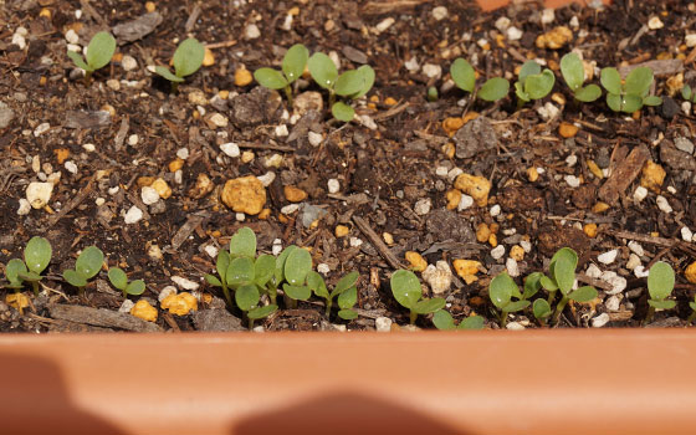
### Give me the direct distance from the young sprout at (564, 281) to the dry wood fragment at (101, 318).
0.143 m

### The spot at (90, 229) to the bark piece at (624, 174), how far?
0.182 m

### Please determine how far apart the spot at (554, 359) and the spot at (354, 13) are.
0.194 m

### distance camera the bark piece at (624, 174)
0.426 m

